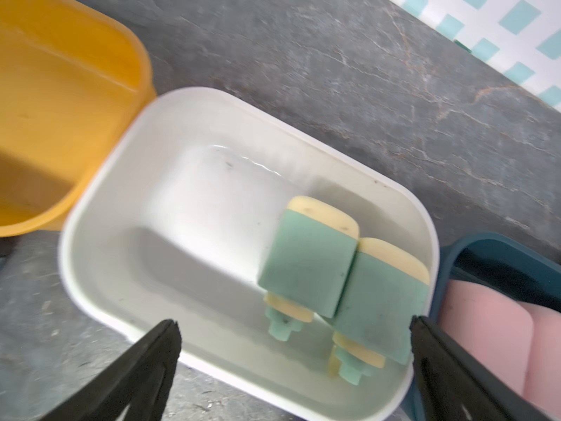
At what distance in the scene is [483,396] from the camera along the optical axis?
0.06 meters

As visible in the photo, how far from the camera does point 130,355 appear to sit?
79mm

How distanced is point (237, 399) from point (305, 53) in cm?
33.5

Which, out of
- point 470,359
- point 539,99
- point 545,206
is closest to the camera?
point 470,359

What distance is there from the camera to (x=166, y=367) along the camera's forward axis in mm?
94

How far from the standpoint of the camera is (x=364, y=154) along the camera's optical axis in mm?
258

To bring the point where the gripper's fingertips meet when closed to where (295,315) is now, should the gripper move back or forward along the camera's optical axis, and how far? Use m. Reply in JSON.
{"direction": "forward", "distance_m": 0.051}

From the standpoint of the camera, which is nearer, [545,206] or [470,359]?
[470,359]

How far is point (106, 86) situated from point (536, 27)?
50.7 cm

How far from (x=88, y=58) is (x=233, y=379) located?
289 millimetres

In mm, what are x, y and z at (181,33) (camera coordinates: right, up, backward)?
(-109, 183, -262)

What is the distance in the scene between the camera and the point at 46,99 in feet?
0.75

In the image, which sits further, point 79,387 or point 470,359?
point 79,387

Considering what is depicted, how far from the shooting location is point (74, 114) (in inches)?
9.00

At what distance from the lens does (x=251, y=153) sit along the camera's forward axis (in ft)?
0.76

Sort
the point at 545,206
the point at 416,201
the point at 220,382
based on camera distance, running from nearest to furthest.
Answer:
the point at 416,201 < the point at 220,382 < the point at 545,206

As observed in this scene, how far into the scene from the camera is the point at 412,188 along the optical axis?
25.7 centimetres

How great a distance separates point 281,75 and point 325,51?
0.07 meters

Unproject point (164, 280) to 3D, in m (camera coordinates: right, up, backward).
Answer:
(-0.099, -0.056, -0.211)

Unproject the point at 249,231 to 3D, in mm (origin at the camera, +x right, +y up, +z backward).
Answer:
(-28, -18, -226)

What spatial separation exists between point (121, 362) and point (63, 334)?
0.18 metres

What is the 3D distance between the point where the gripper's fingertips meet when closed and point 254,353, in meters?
0.10

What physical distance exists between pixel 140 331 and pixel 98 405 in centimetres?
8.9

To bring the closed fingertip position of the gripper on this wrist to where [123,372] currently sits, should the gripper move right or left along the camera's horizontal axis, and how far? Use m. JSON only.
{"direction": "left", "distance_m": 0.052}

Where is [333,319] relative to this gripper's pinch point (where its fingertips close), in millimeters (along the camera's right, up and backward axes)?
(29, -17, -55)

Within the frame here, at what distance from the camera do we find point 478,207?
0.26 m

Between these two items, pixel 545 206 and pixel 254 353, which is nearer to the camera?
pixel 254 353
